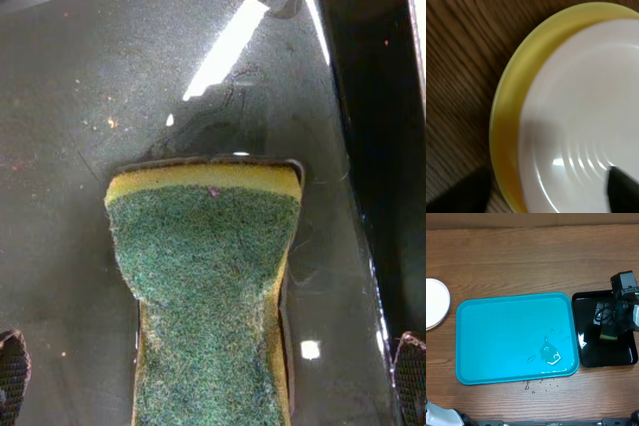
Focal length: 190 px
Compared with the jaws, the white plate seen at (625, 112) is off to the right.
From the lens, the white plate seen at (625, 112) is about 0.16 m away.
